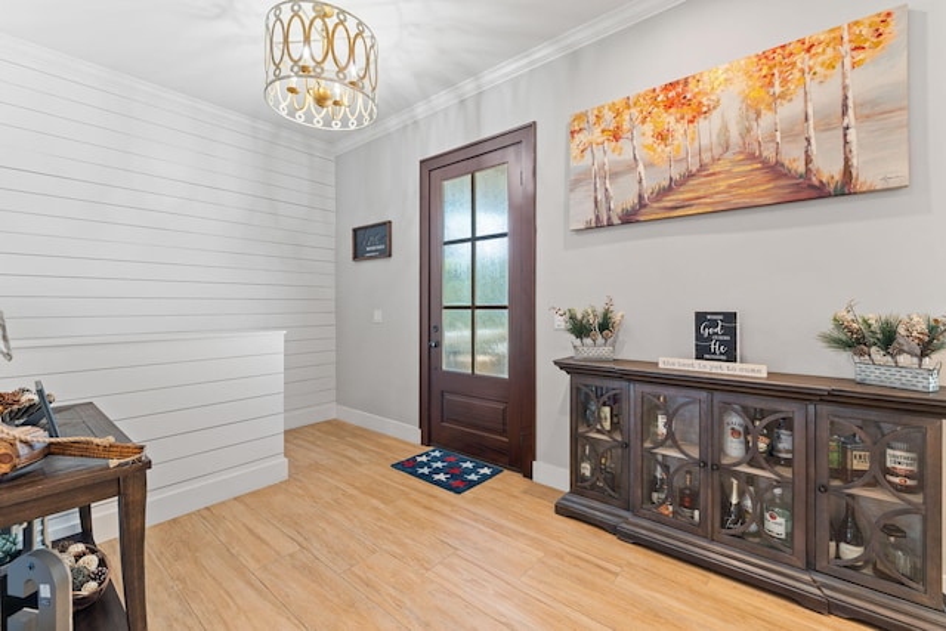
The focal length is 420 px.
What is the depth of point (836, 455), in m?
1.68
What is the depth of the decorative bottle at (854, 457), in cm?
164.7
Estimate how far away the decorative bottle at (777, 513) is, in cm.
179.2
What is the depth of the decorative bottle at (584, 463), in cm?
238.5
